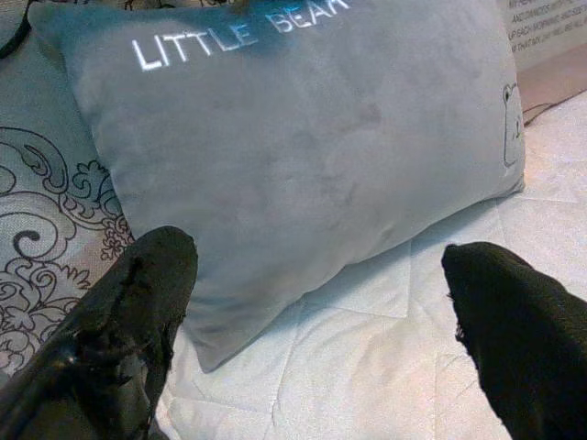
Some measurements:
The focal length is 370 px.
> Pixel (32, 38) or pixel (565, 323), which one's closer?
Pixel (565, 323)
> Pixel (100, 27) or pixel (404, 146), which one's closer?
Pixel (100, 27)
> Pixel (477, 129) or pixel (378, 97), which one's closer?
Pixel (378, 97)
